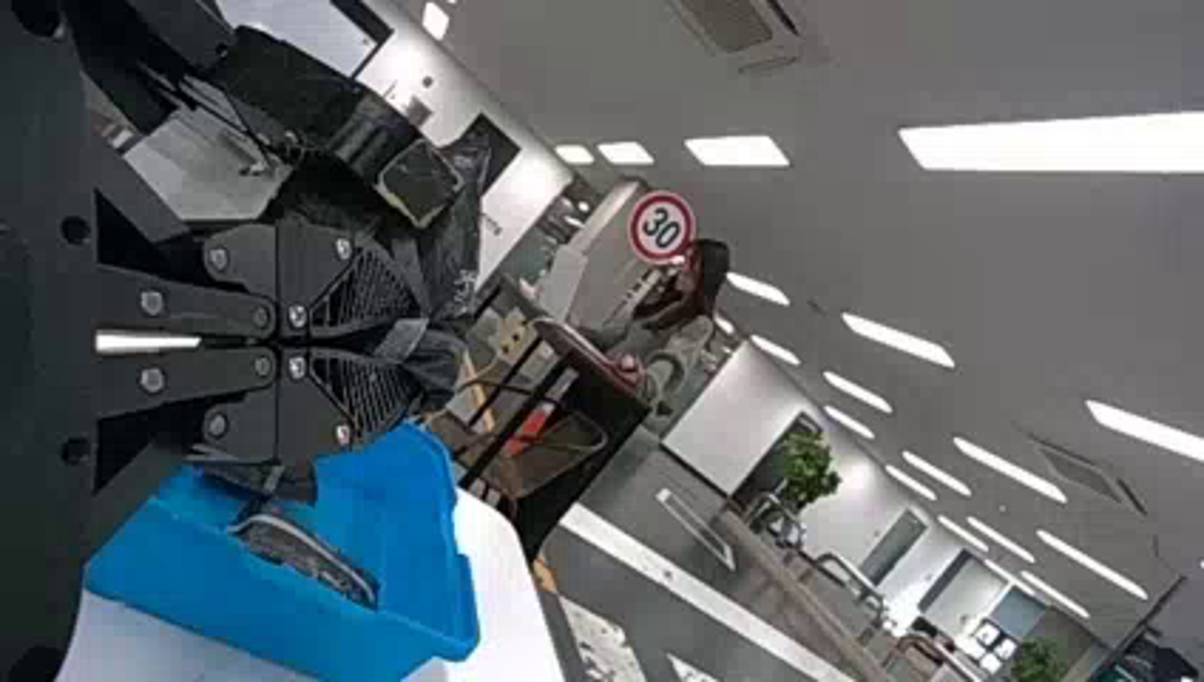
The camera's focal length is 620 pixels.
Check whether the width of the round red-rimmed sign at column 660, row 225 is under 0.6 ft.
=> no
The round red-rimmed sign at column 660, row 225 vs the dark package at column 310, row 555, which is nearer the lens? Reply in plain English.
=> The dark package is closer.
